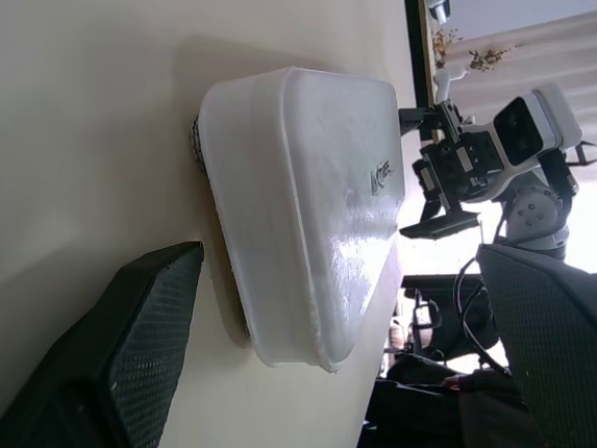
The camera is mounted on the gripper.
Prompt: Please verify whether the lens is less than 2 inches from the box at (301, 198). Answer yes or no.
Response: No

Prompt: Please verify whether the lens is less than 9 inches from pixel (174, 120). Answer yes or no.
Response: Yes

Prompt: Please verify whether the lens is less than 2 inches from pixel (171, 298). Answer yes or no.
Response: No

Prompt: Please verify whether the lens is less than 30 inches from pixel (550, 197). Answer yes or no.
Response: Yes

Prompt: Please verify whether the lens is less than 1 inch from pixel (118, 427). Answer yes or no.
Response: No

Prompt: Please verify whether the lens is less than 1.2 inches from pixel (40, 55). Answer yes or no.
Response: No

